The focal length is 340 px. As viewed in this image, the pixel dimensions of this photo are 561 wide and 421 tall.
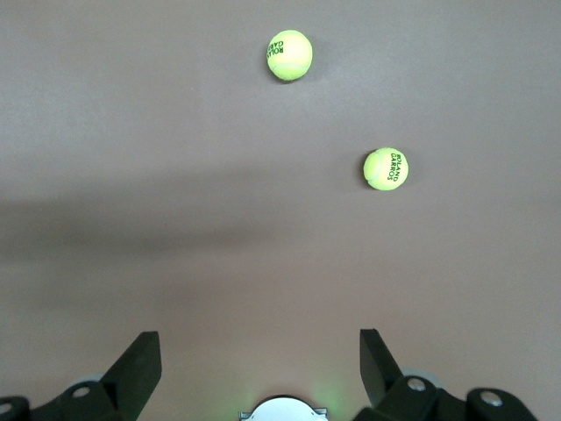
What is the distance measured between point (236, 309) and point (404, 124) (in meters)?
0.45

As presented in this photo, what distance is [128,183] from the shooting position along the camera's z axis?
1.926ft

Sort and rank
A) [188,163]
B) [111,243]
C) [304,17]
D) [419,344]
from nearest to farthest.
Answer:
[304,17] < [188,163] < [111,243] < [419,344]

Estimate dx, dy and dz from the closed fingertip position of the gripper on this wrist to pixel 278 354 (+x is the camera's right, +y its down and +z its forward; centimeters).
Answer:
(0.2, 22.8, 51.7)

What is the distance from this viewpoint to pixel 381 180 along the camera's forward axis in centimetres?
53.2

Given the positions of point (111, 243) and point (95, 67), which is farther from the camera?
point (111, 243)

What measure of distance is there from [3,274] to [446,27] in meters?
0.89

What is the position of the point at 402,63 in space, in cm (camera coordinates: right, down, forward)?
(19.1, -23.6, 53.7)

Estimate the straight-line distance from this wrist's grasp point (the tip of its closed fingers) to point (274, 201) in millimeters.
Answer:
439

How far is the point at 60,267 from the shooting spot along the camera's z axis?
24.71 inches

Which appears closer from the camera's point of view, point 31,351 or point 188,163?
point 188,163

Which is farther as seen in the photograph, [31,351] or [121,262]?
[31,351]

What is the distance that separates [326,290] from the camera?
642 millimetres

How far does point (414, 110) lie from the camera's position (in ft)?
1.83

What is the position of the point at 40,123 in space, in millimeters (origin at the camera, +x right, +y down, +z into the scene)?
(-403, -148, 559)

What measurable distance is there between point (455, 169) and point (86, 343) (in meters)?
0.77

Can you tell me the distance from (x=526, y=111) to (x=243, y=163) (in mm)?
479

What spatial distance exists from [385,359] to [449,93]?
0.55 meters

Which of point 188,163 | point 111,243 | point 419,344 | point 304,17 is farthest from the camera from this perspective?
point 419,344

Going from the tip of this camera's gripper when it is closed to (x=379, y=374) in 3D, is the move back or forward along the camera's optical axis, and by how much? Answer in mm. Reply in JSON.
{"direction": "back", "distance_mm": 47}

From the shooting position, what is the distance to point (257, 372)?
0.69 meters

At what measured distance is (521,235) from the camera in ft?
2.01

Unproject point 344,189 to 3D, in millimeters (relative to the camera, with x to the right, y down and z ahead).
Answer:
(107, -38, 591)

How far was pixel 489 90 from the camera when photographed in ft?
1.80

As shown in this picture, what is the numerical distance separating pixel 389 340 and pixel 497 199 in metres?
0.33

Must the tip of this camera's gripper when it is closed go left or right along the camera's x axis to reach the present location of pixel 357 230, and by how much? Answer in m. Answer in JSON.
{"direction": "right", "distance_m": 0.145}

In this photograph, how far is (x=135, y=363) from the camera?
12.4cm
